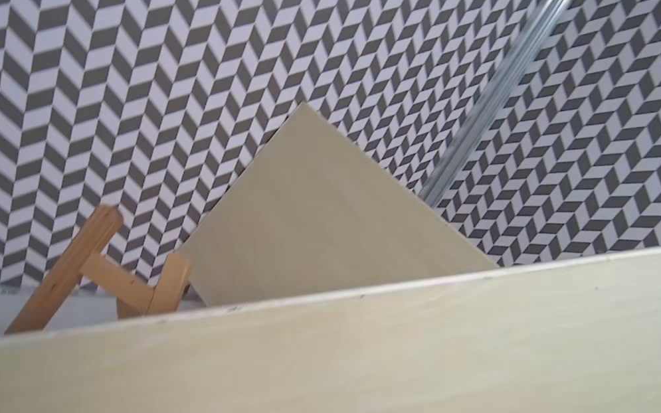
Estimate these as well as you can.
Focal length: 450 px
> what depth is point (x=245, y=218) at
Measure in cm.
54 centimetres
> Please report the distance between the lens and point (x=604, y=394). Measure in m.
0.24 metres
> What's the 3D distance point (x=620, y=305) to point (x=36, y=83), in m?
0.53 metres
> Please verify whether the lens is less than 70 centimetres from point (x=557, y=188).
no
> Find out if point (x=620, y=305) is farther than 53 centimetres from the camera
no
